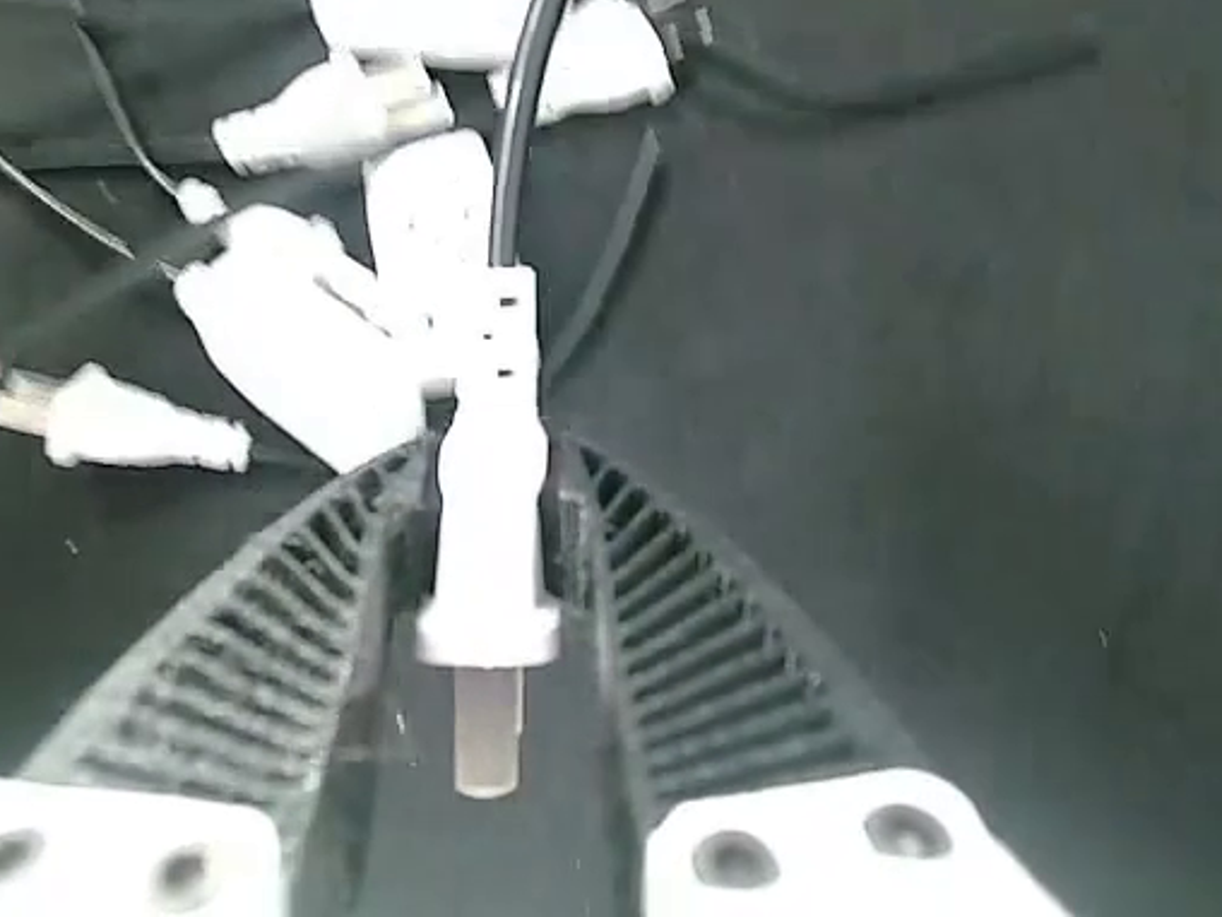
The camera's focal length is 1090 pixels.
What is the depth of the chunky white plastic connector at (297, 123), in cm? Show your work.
Actual span ≈ 5.1 cm
Edges: (220, 151), (427, 77)
Span in the image = √((427 - 220)² + (151 - 77)²) = 220 px
Depth = focal length × actual span / span in the image = 1090 × 5.1 / 220 = 25.3 cm
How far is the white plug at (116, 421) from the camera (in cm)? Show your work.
Actual span ≈ 1.8 cm
Edges: (115, 465), (118, 380)
Span in the image = √((118 - 115)² + (465 - 380)²) = 85 px
Depth = focal length × actual span / span in the image = 1090 × 1.8 / 85 = 23.1 cm
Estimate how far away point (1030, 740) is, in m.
0.218
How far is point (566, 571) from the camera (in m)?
0.119
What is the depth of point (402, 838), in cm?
21.8
